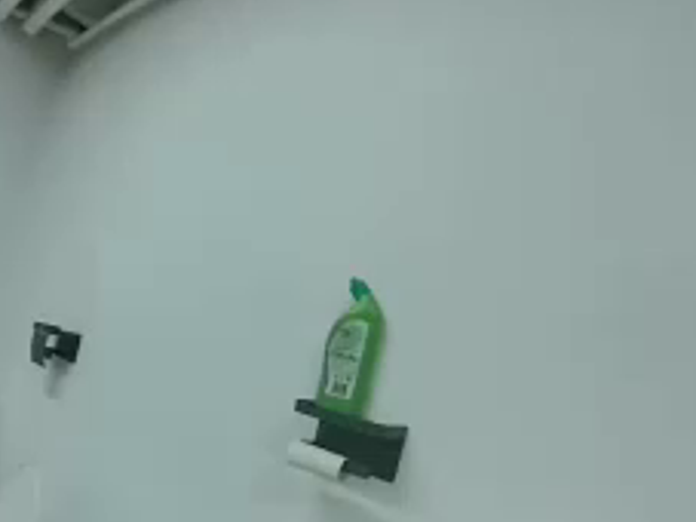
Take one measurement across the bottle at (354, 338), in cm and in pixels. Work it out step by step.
Physical size ~ 22.0 cm
Edge pixels: (340, 412), (365, 286)
Size in the image = sqrt((365 - 340)**2 + (412 - 286)**2) = 128 px
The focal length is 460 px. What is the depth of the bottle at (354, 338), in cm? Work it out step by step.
Distance from the camera = focal length * physical size / size in the image = 460 * 22.0 / 128 = 79.1 cm
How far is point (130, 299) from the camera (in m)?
1.303
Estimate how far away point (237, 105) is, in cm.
121.8
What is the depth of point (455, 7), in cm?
85.7
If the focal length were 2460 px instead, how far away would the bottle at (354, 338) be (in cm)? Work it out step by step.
Distance from the camera = focal length * physical size / size in the image = 2460 * 22.0 / 128 = 422.8 cm
